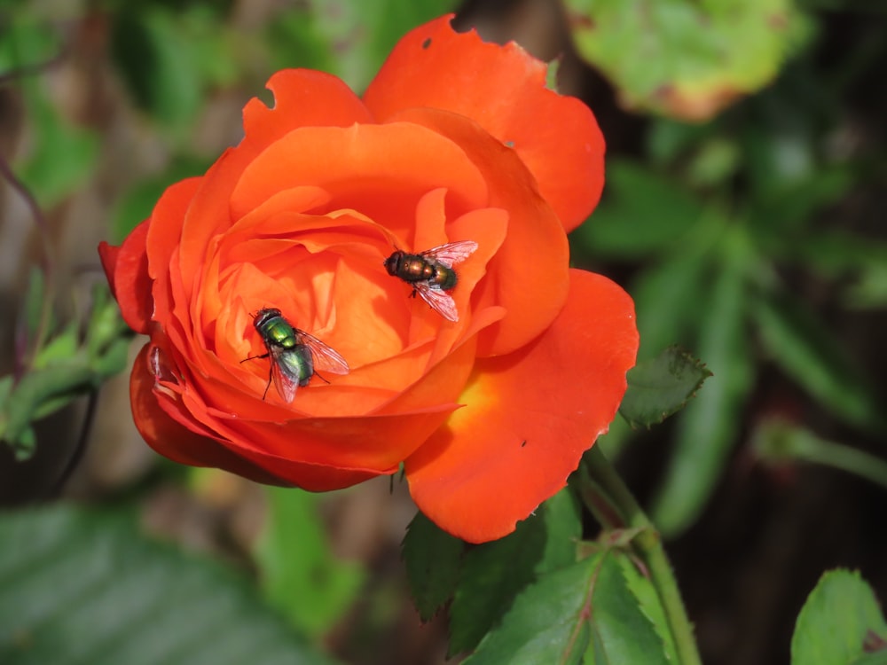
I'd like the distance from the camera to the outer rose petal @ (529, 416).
about 12.8 centimeters
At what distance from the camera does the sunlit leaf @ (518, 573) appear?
about 14.2 centimeters
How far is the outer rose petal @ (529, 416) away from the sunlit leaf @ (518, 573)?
about 2.1 centimeters
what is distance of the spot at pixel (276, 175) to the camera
about 12.7 centimeters
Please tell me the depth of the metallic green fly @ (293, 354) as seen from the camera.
about 13.2 centimeters
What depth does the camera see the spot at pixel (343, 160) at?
about 12.9 centimeters
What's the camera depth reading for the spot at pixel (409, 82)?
about 13.6 centimeters
